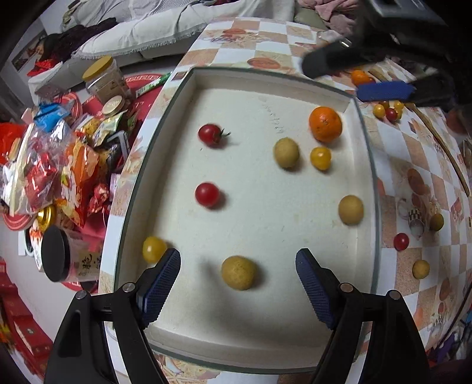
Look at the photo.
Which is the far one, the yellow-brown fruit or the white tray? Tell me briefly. The white tray is deeper.
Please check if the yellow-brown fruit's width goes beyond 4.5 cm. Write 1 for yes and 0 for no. 0
